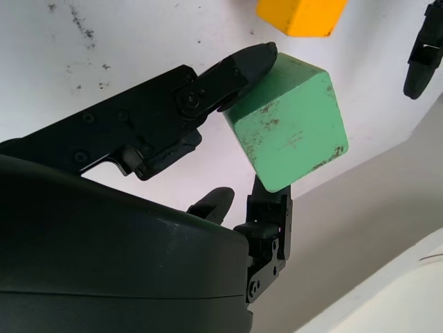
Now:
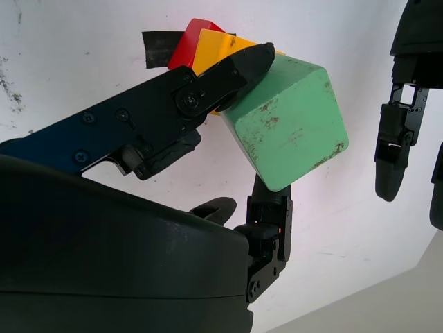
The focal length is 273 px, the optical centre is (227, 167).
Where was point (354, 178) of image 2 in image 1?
[374, 66]
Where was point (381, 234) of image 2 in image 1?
[388, 114]
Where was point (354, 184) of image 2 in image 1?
[374, 72]
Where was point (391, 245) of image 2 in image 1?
[394, 122]
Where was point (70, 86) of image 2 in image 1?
[135, 13]
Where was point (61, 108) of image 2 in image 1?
[128, 38]
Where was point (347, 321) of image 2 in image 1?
[351, 188]
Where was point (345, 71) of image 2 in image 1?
out of view
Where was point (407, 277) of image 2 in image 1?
[402, 147]
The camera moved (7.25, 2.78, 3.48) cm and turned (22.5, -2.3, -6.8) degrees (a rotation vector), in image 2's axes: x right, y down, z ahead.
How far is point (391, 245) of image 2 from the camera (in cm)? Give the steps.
In image 1: (394, 122)
Lens distortion: small
With the camera's turn undone = (394, 122) rotated by (-22.5, 2.3, 6.8) degrees = (412, 253)
Shift in x = 412 - 391 = 21 px
Pixels from centre = 412 - 227 = 185 px
Depth = (focal length × move right - pixels from centre × move ahead) / shift = (273 × 7.25 - 185 × 3.48) / 21 = (1979.25 - 643.8) / 21 = 1335.45 / 21 = 63.6 cm
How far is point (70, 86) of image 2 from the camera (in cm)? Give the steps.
In image 1: (135, 13)
Lens distortion: small
With the camera's turn undone = (135, 13) rotated by (-22.5, 2.3, 6.8) degrees = (168, 127)
Shift in x = 168 - 70 = 98 px
Pixels from centre = 168 - 227 = -59 px
Depth = (focal length × move right - pixels from centre × move ahead) / shift = (273 × 7.25 - (-59) × 3.48) / 98 = (1979.25 - (-205.32)) / 98 = 2184.57 / 98 = 22.3 cm
